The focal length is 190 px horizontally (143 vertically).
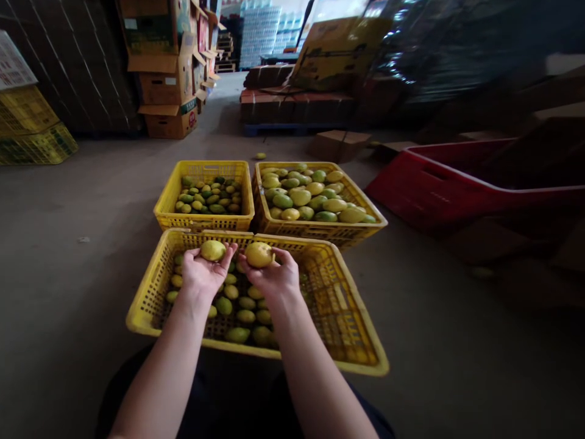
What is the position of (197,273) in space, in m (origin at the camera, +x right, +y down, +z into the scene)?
(-0.135, 0.114, 0.276)

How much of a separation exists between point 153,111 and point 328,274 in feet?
6.017

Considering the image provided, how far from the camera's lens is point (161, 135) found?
4.624 feet

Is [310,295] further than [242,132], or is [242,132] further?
[242,132]

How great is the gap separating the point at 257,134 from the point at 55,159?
1740 millimetres

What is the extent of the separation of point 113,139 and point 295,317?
88.34 inches

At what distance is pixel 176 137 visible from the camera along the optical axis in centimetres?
148.3

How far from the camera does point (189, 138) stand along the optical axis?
1.552 metres

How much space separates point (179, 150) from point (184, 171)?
2.529ft

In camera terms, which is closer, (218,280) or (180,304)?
(180,304)

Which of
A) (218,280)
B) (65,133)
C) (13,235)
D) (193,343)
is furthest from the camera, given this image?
(65,133)

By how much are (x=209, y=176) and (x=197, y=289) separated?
87.5 centimetres

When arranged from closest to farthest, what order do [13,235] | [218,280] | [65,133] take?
[218,280] → [13,235] → [65,133]

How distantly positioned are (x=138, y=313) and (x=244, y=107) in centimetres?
193.5

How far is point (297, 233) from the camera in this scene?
2.528 feet

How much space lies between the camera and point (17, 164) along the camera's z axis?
74.2cm

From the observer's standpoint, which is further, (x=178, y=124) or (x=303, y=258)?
(x=178, y=124)

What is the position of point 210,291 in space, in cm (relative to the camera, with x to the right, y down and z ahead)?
(-11.2, 14.4, 27.6)

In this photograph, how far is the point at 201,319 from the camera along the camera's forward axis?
0.254m

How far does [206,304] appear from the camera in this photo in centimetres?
26.6

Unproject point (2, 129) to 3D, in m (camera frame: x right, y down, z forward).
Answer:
(-1.742, -0.802, 0.537)

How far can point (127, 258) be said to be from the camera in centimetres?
63.2

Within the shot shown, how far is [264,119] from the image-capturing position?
64.63 inches
